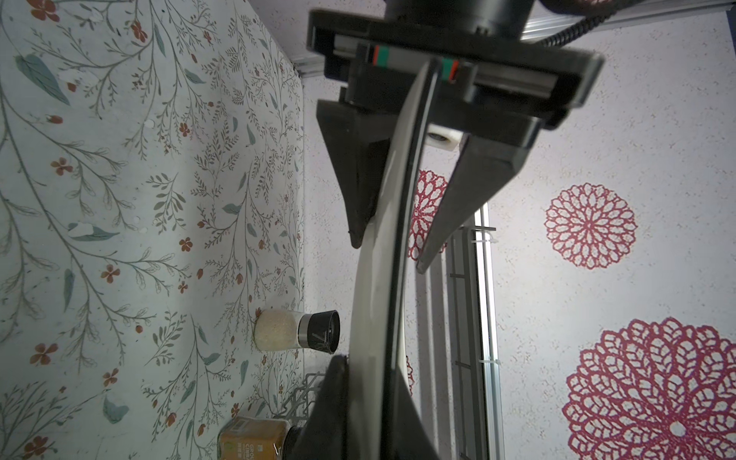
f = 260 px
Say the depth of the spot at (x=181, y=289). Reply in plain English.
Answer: The distance between the lens and the spot at (x=181, y=289) is 29.3 cm.
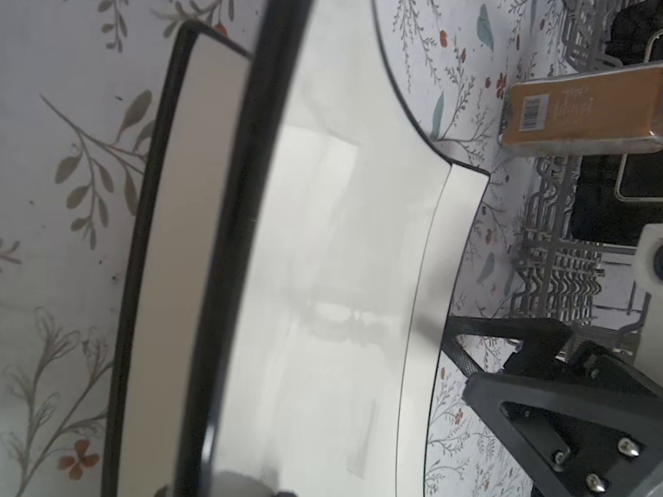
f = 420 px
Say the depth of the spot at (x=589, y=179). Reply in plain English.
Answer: The distance between the lens and the spot at (x=589, y=179) is 50.2 cm.
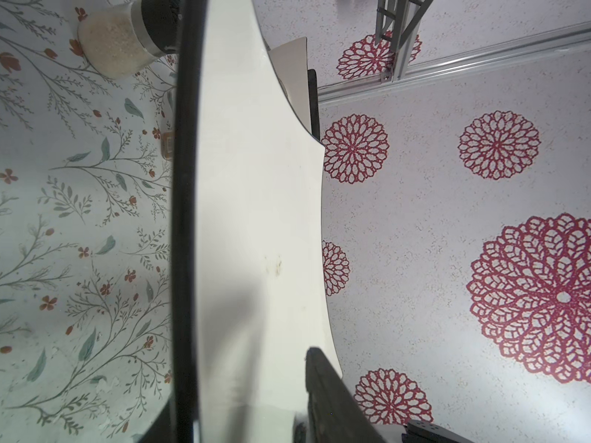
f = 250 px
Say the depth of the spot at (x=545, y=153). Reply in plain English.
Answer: The distance between the lens and the spot at (x=545, y=153) is 72.4 cm.
